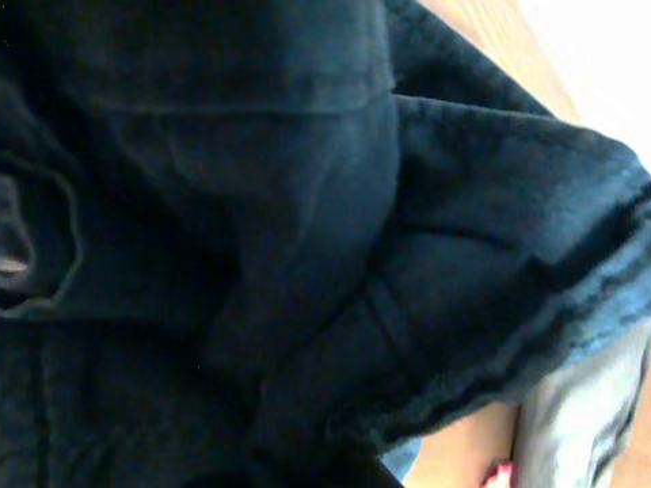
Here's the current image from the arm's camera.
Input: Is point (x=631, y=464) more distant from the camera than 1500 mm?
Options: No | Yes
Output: No
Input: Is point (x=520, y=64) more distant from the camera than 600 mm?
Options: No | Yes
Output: No
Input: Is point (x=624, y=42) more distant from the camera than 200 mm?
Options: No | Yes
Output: Yes
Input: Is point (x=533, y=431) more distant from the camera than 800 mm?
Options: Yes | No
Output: No
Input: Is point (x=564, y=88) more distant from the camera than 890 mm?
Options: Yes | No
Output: No
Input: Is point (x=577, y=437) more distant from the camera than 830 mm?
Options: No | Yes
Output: No
